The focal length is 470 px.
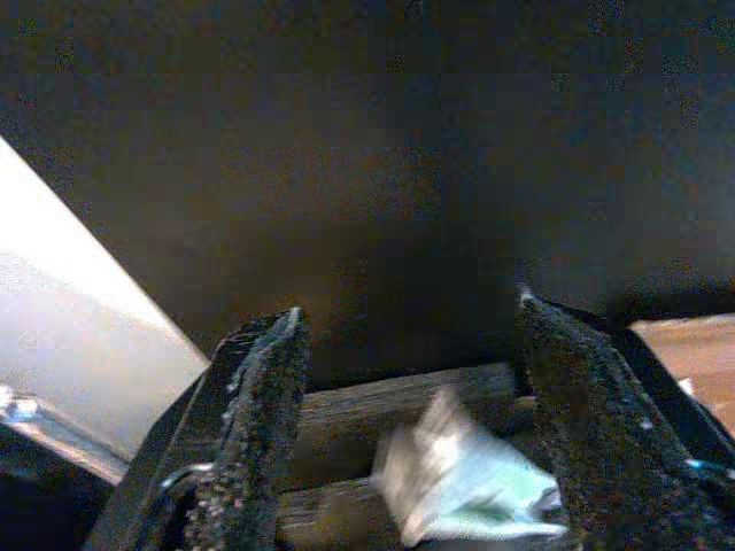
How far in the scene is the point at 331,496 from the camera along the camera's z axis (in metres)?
0.312

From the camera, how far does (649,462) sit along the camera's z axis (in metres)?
0.062

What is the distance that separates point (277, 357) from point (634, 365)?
59 millimetres

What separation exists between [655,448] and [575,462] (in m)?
0.022

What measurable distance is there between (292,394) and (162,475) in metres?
0.034

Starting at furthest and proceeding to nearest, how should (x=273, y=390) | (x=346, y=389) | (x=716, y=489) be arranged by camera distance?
1. (x=346, y=389)
2. (x=273, y=390)
3. (x=716, y=489)

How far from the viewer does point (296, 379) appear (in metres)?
0.097

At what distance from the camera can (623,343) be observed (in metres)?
0.077

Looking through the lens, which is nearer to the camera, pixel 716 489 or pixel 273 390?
pixel 716 489

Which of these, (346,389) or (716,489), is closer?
(716,489)

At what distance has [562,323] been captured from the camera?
8.9cm

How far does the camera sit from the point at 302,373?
0.103 metres

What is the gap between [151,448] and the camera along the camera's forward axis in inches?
2.56

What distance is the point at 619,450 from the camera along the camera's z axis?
0.068 m

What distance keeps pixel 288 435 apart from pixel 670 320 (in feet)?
0.842

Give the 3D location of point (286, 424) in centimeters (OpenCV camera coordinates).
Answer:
(-1.5, 2.7, 8.7)

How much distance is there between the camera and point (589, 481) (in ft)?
0.251

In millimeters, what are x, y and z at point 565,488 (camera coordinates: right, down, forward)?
(38, 39, 87)

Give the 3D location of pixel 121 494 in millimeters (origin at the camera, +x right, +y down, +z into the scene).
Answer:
(-32, 28, 61)

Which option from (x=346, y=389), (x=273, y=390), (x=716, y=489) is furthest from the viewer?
(x=346, y=389)

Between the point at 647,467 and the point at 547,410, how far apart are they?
0.110ft
